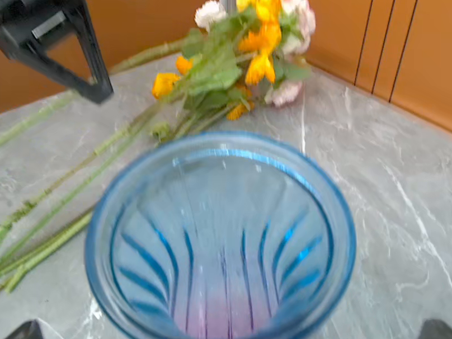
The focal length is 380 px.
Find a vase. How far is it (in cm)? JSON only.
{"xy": [182, 212], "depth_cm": 18.0}
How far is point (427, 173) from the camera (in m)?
0.499
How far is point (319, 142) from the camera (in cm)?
54.8
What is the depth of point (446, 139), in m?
0.559
